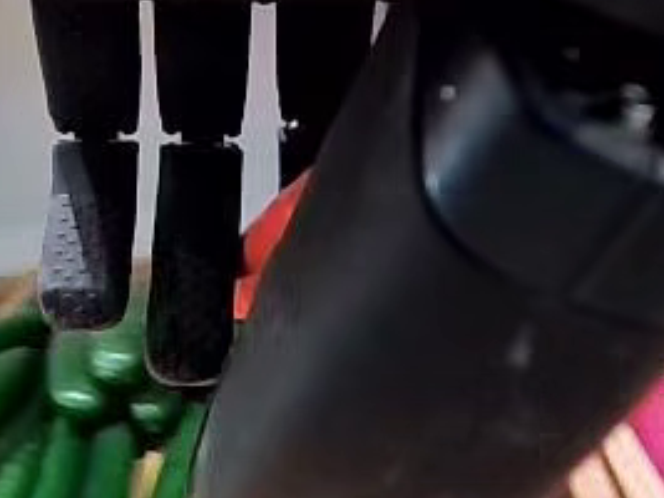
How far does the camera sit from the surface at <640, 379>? About 6.5 centimetres.
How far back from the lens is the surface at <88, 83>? About 12.7 centimetres.
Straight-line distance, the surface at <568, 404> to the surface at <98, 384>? About 42.4 centimetres.
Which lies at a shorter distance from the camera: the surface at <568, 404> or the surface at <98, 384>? The surface at <568, 404>.
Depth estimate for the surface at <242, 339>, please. About 8.6 centimetres.
